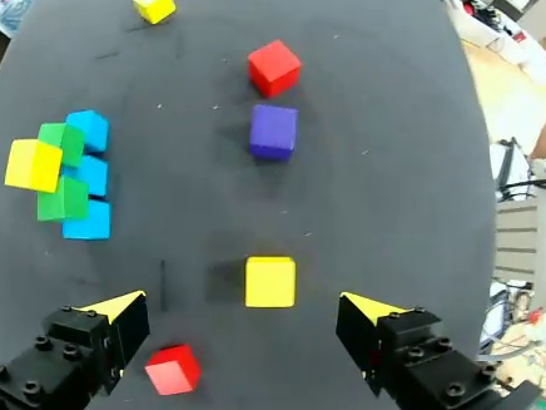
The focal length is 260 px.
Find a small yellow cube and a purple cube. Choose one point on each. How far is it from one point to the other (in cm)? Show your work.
Small yellow cube: at (155, 5), depth ≈ 20.5 cm
Purple cube: at (272, 141), depth ≈ 17.3 cm
Offset in the image plane ≈ 19.1 cm
Depth offset = 20.5 - 17.3 = 3.2 cm
Straight-line distance = sqrt(offset in the image plane^2 + depth offset^2) = sqrt(19.1^2 + 3.2^2) = 19.4 cm
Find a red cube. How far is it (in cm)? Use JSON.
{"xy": [274, 68], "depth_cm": 17.9}
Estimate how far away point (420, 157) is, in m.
0.194
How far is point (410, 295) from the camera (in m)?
0.181
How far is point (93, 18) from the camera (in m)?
0.239
